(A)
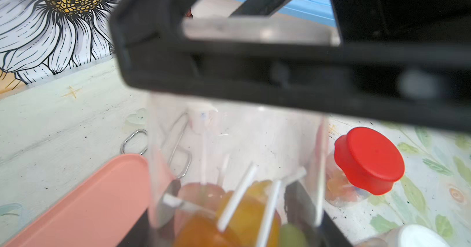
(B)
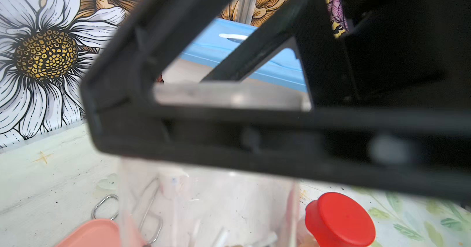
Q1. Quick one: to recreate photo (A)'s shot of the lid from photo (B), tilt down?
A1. yes

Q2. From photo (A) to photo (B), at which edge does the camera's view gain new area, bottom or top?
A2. top

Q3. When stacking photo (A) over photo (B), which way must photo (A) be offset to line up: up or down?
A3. down

